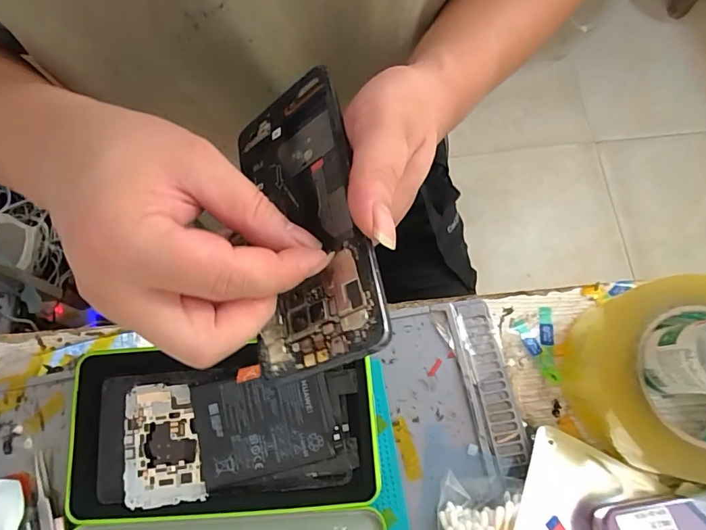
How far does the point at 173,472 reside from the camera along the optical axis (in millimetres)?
264

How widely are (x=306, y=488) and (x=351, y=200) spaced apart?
0.181m

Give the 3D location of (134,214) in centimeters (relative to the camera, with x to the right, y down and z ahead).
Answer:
(-7.8, -1.8, 15.4)

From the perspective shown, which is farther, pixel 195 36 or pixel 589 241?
pixel 589 241

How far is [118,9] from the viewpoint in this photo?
0.835 feet

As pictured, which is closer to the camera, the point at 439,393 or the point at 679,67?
the point at 439,393

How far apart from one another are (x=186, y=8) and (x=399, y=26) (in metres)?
0.134

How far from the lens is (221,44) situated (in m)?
0.280

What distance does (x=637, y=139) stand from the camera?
1.245 metres

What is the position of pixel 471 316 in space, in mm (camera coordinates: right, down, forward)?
(82, 36, 320)

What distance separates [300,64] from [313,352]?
204mm

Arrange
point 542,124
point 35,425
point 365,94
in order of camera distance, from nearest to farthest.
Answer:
point 365,94
point 35,425
point 542,124

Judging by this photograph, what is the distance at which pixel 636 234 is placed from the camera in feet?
3.750

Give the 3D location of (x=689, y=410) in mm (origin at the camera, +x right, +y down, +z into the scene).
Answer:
(220, 96, 310)

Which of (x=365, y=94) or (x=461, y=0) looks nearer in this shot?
(x=365, y=94)

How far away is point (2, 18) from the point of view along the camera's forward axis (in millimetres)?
238

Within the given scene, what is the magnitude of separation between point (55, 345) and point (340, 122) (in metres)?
0.262

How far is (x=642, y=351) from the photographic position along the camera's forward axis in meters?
0.273

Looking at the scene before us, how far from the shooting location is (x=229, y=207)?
18.6cm

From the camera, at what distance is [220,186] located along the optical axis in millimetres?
183

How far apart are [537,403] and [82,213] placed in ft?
0.957

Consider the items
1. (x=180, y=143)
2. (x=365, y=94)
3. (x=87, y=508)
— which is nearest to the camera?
(x=180, y=143)
